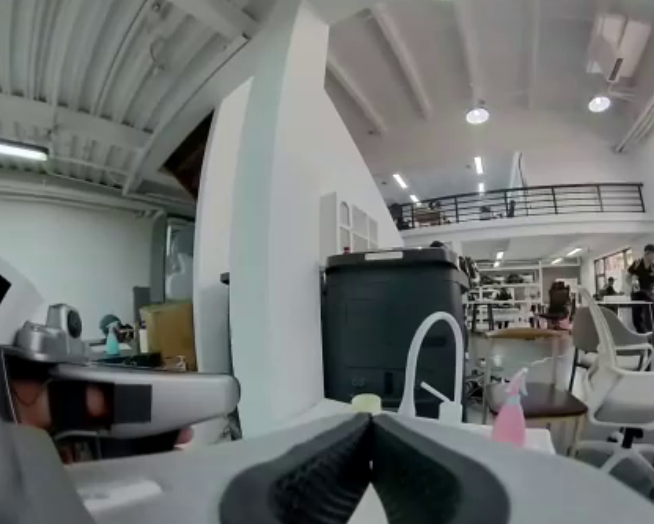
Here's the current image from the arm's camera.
Say the depth of the spot at (346, 210). Tell me briefly.
Somewhere near 2.46 m.
Please report the distance between the lens and the spray bottle @ (510, 416). Tell me briefly.
The depth is 0.36 m.
What's the depth to the spot at (261, 164)? Tell me briefly.
Estimated at 0.77 m.
Let me know the depth of the spot at (579, 210). Tell me briefly.
About 3.67 m.
Could you work out the distance between the faucet @ (450, 411) and the spray bottle @ (510, 416)? Tell me briefly.
Somewhere around 0.14 m.
camera distance: the spot at (462, 232) less than the faucet @ (450, 411)? (yes/no)
no
I want to know how far the spot at (579, 210) is from the spot at (367, 203). Tell me briefly.
About 5.19 m apart.
How far is the spot at (346, 210) from the spot at (261, 164)? Tell me briefly.
Close to 1.75 m.
